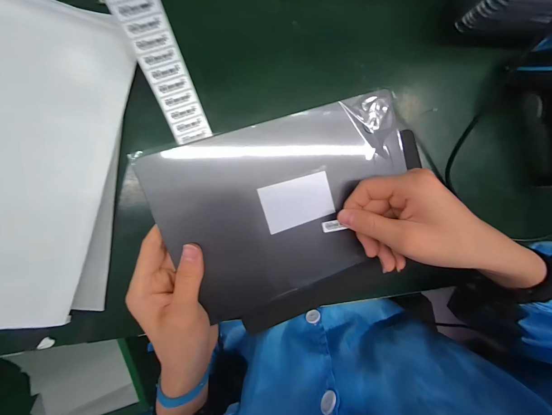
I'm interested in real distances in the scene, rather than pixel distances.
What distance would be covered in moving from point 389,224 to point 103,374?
0.75m

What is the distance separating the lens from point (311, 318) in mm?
339

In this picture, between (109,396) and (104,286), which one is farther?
(109,396)

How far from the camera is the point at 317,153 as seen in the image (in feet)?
0.83

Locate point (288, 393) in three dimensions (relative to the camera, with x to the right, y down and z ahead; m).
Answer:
(0.013, 0.191, 0.262)

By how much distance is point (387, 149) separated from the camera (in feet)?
0.87

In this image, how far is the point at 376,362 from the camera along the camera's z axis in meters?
0.27

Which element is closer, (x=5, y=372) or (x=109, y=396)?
(x=5, y=372)

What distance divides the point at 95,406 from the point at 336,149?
781 millimetres

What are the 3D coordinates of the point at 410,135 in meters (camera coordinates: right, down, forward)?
(0.150, -0.080, 0.284)

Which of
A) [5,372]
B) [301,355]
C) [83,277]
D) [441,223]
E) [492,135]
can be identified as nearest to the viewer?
[441,223]

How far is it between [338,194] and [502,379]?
23.5 centimetres

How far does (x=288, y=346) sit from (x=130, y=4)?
35.7cm

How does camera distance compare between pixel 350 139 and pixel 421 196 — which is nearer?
pixel 421 196

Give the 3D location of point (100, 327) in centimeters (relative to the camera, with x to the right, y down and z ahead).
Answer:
(-18.1, 12.4, 26.3)

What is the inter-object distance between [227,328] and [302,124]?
290 mm

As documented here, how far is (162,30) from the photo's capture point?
0.660ft

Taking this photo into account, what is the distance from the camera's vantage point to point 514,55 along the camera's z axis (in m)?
0.29

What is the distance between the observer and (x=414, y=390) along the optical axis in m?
0.23

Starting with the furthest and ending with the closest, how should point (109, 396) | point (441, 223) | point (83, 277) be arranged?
point (109, 396)
point (83, 277)
point (441, 223)

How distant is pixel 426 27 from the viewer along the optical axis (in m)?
0.29

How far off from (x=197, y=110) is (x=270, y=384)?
294 mm

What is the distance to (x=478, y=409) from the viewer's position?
0.22 metres
